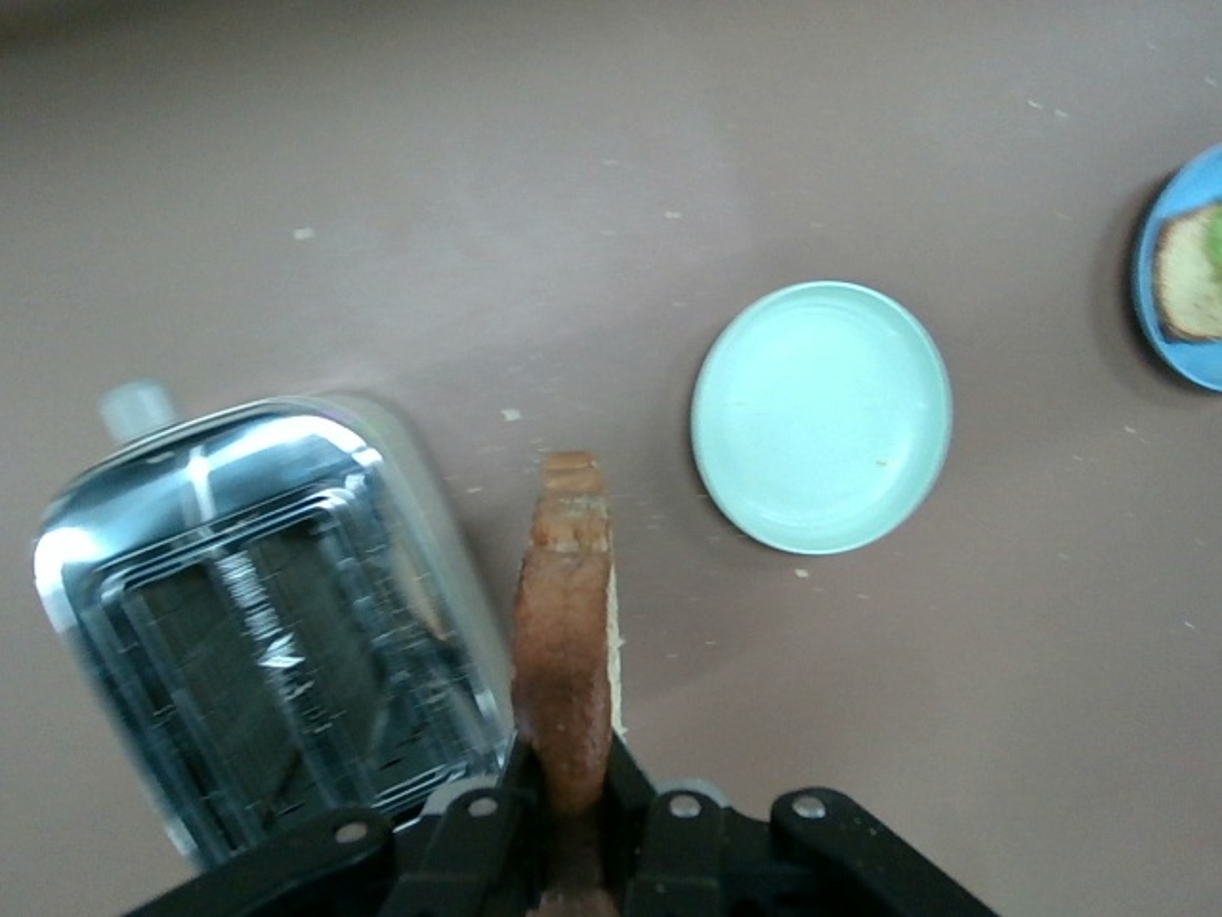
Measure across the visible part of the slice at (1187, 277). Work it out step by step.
Actual size ~ 10.1 cm
Edges: (1187, 213), (1187, 341)
Size in the image = 341 - 213 = 128 px
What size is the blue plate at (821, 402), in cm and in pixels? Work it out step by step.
Actual size ~ 19.8 cm
Edges: (821, 283), (821, 553)
Size in the image = 553 - 283 = 270 px
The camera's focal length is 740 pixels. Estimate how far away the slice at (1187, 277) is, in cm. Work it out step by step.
Distance = focal length * actual size / size in the image = 740 * 10.1 / 128 = 58.4 cm
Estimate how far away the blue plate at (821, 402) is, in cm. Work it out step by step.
Distance = focal length * actual size / size in the image = 740 * 19.8 / 270 = 54.3 cm
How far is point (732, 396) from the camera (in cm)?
54.1
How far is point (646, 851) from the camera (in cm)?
10.0
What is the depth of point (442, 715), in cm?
34.9
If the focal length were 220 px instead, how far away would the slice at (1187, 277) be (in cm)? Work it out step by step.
Distance = focal length * actual size / size in the image = 220 * 10.1 / 128 = 17.4 cm
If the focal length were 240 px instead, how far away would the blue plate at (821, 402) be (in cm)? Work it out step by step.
Distance = focal length * actual size / size in the image = 240 * 19.8 / 270 = 17.6 cm
